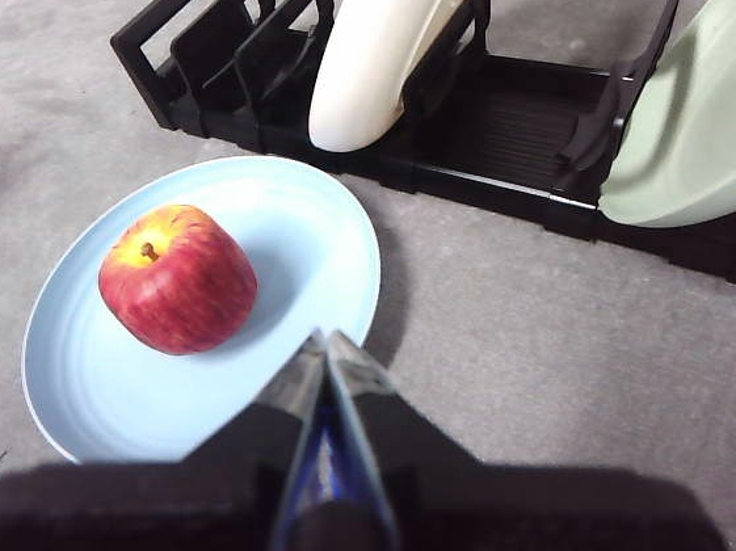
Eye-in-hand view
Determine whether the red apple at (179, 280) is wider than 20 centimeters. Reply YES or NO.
NO.
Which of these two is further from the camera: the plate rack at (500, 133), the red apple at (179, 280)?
The plate rack.
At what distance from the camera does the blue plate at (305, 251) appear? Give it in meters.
~0.339 meters.
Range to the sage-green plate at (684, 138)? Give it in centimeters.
~30.3 centimeters.
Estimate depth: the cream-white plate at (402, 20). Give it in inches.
~9.6 inches.
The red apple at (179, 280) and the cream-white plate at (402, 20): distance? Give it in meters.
~0.144 meters.
